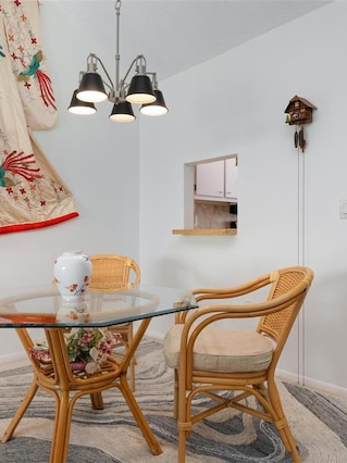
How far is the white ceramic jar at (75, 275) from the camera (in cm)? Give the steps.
Edge pixels: (72, 251), (72, 299)
Actual size: about 21.7 cm
Size in the image = 299 - 251 = 48 px
Focal length: about 400 px
Distance = focal length * actual size / size in the image = 400 * 21.7 / 48 = 180.8 cm
